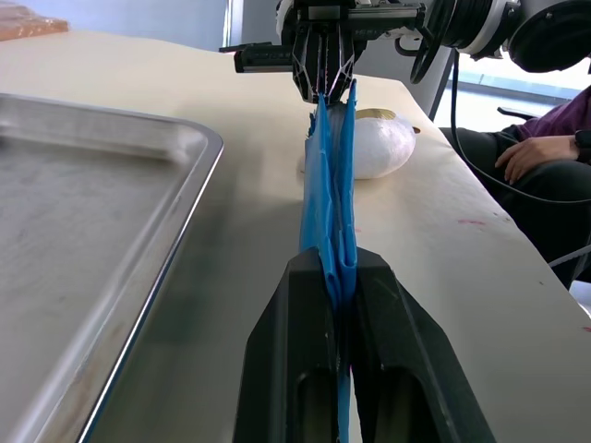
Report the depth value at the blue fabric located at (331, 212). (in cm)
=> 8.6
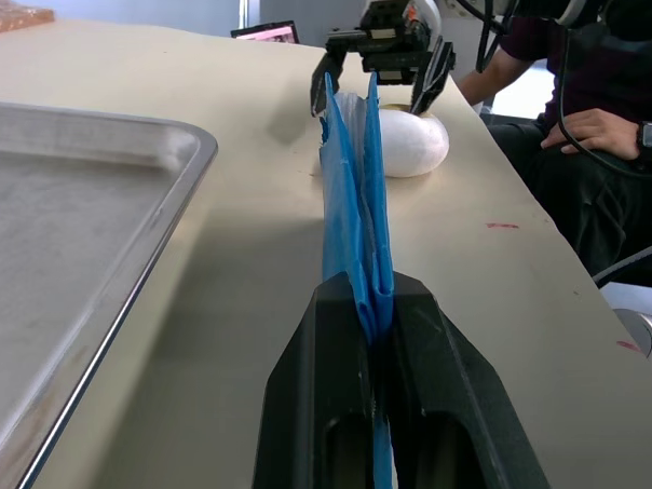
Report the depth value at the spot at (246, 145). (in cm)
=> 31.3
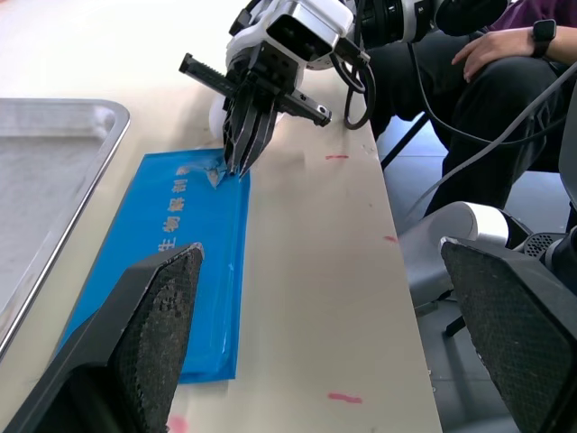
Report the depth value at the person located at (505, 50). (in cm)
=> 65.5
